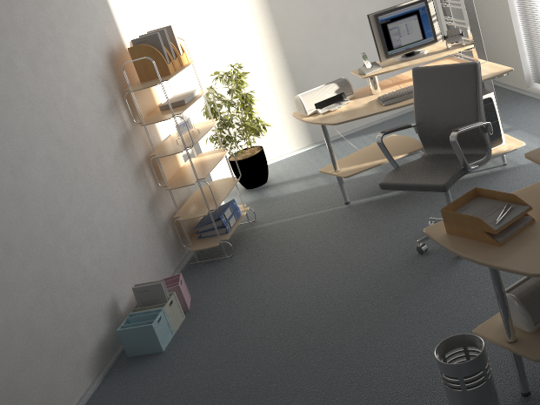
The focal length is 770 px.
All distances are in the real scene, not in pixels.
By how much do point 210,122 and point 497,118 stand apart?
2.18 m

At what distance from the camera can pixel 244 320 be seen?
4780 mm

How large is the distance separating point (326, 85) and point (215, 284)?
67.8 inches

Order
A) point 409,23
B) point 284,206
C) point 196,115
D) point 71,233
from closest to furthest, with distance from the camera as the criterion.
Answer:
point 71,233 → point 409,23 → point 284,206 → point 196,115

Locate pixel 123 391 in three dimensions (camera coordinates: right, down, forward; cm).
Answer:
(-82, 106, 450)

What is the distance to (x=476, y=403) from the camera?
313cm

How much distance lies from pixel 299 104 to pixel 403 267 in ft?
5.55

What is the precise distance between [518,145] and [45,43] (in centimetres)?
333

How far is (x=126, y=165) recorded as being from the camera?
5413 millimetres

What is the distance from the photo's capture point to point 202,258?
5.90 m

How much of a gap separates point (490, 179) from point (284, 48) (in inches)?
103

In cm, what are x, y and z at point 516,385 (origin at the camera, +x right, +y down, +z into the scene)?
(109, 81, 340)

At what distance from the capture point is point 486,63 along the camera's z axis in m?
5.60

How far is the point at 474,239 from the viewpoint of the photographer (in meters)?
3.17

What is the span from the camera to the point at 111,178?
17.1 feet

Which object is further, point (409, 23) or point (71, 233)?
point (409, 23)

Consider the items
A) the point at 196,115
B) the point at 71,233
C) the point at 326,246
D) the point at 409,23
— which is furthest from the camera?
the point at 196,115

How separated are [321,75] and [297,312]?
3.31 meters

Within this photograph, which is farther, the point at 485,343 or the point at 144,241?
the point at 144,241

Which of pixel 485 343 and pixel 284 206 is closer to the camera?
pixel 485 343

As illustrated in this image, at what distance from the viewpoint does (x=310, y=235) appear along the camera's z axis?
563cm

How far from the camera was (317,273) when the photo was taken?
5.04 meters

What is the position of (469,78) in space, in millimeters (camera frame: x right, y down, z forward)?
(1200, -743, 4540)
